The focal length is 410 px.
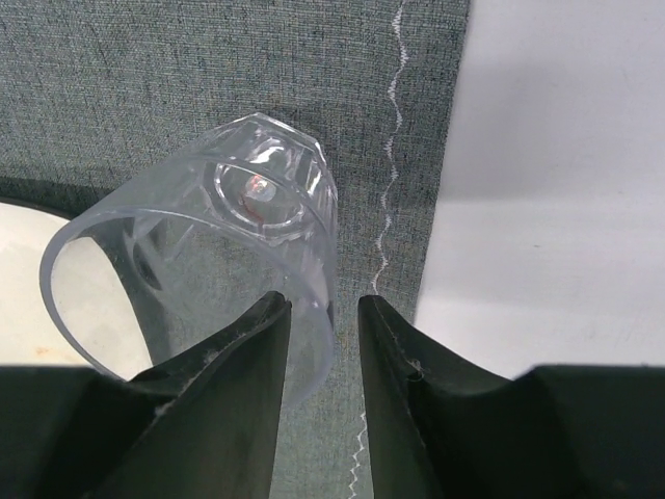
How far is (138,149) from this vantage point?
0.617 feet

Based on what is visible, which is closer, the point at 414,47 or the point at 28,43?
the point at 414,47

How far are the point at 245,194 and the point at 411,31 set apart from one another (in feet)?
0.281

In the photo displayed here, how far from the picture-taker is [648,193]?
163 mm

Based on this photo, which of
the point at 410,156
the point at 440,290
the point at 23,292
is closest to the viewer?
the point at 410,156

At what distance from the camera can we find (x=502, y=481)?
3.6cm

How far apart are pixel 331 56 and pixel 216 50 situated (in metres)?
0.046

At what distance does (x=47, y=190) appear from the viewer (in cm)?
20.9

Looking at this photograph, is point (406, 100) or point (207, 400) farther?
point (406, 100)

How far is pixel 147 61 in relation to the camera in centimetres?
16.6

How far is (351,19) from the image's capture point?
0.479 feet

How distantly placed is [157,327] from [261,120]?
14.0 cm

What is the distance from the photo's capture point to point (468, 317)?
0.690 ft

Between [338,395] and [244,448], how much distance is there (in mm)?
198

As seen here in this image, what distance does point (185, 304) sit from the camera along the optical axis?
0.737 ft

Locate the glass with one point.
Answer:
[208, 250]

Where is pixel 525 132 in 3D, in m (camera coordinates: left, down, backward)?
(-0.076, -0.044, -0.158)

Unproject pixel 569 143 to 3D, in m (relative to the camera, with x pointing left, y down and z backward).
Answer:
(-0.093, -0.040, -0.157)
